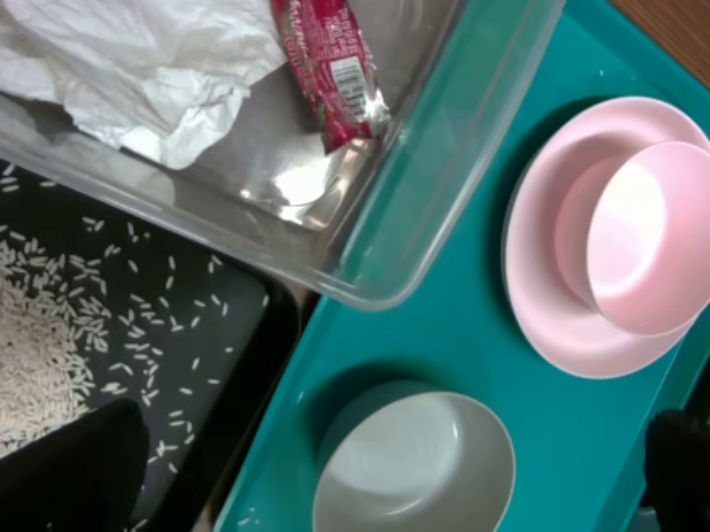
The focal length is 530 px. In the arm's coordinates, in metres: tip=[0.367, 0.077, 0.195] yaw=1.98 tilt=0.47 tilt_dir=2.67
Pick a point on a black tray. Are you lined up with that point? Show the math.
Black tray: pixel (242, 340)
Going straight down, the gripper lands at: (262, 249)
Gap right in the picture ≈ -0.012 m
Gap up in the picture ≈ -0.049 m
Picture right, in the arm's axes = (cos(yaw), sin(yaw)) = (cos(1.98), sin(1.98)) = (-0.398, 0.917)
Picture up, in the arm's axes = (-sin(yaw), cos(yaw)) = (-0.917, -0.398)
Move = gap right × picture right + gap up × picture up = -0.012 × (-0.398, 0.917) + (-0.049) × (-0.917, -0.398) = (0.050, 0.008) m
New position = tip + move = (0.367, 0.077) + (0.050, 0.008) = (0.417, 0.085) m
Length of the move = √(0.050² + 0.008²) = 0.051 m
Lined up (within 0.02 m)? 0.051 ≥ 0.02, so no
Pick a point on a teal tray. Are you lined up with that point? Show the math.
Teal tray: pixel (446, 340)
Going straight down, the gripper lands at: (262, 249)
Gap right in the picture ≈ 0.111 m
Gap up in the picture ≈ -0.065 m
Picture right, in the arm's axes = (cos(yaw), sin(yaw)) = (cos(1.98), sin(1.98)) = (-0.398, 0.917)
Picture up, in the arm's axes = (-sin(yaw), cos(yaw)) = (-0.917, -0.398)
Move = gap right × picture right + gap up × picture up = 0.111 × (-0.398, 0.917) + (-0.065) × (-0.917, -0.398) = (0.015, 0.128) m
New position = tip + move = (0.367, 0.077) + (0.015, 0.128) = (0.382, 0.205) m
Length of the move = √(0.015² + 0.128²) = 0.129 m
Lined up (within 0.02 m)? 0.129 ≥ 0.02, so no
